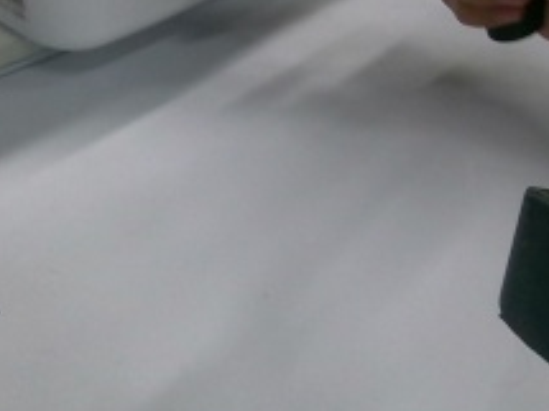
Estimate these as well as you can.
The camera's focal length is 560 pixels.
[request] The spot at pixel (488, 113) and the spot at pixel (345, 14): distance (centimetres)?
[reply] roughly 10 cm
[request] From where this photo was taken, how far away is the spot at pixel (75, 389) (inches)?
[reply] roughly 6 in
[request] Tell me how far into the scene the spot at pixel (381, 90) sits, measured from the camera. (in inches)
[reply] roughly 11 in
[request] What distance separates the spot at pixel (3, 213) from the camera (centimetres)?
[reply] roughly 18 cm
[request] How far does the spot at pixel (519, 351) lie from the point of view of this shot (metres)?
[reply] roughly 0.19 m
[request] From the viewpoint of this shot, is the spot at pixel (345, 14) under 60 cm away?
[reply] yep
